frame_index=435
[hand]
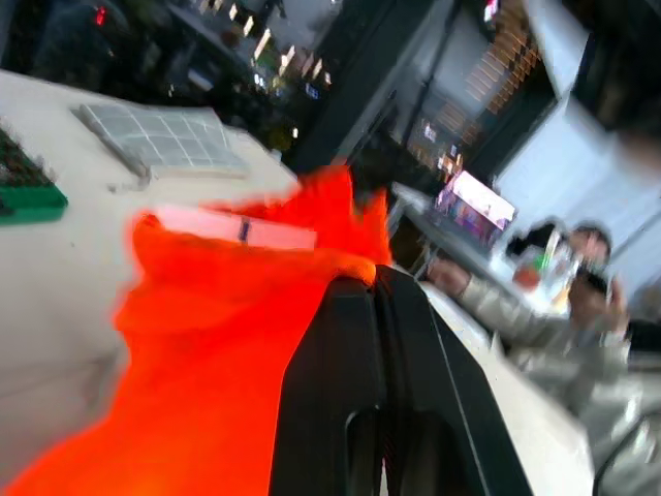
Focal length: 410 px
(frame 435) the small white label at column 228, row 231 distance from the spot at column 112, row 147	40.9 cm
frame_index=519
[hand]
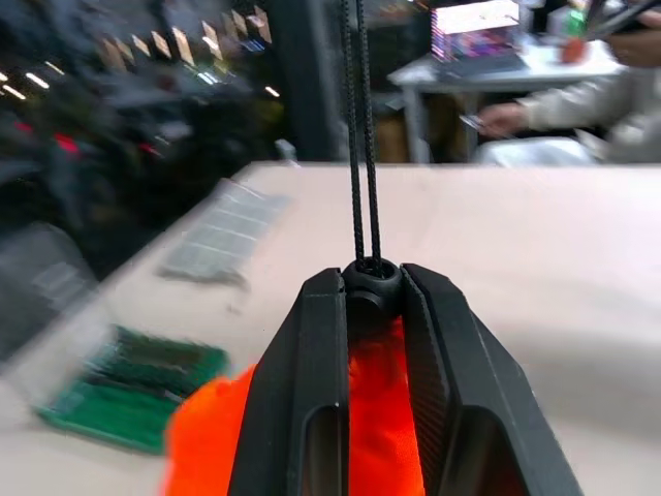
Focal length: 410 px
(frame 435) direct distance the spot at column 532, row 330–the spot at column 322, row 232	112.5 cm
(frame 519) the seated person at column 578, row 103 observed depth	101.1 cm
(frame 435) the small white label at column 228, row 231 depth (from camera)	12.0 cm
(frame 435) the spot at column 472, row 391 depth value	6.1 cm
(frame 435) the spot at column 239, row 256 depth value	10.9 cm
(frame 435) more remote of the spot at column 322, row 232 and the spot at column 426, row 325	the spot at column 322, row 232
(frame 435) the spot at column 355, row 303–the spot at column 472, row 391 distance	2.5 cm
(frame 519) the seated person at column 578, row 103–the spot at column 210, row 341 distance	105.6 cm
